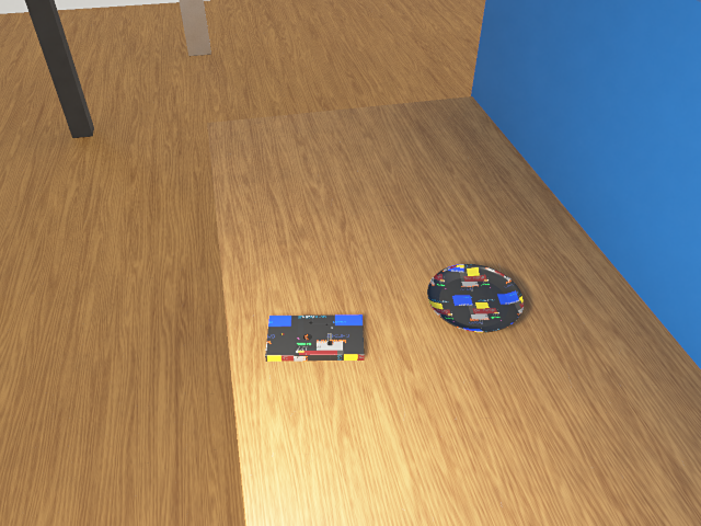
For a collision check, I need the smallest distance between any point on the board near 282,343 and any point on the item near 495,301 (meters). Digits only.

0.15

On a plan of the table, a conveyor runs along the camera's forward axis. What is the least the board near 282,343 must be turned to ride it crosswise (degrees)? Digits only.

1

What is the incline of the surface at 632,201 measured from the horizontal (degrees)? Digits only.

90

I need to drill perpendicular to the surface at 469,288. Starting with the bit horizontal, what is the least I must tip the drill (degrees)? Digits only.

90

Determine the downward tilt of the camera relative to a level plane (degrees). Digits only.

42

